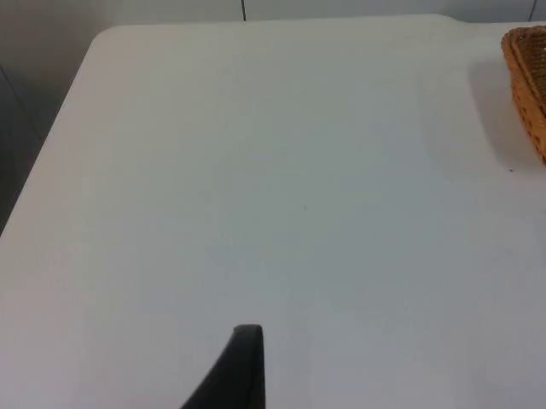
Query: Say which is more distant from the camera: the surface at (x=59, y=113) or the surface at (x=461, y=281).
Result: the surface at (x=59, y=113)
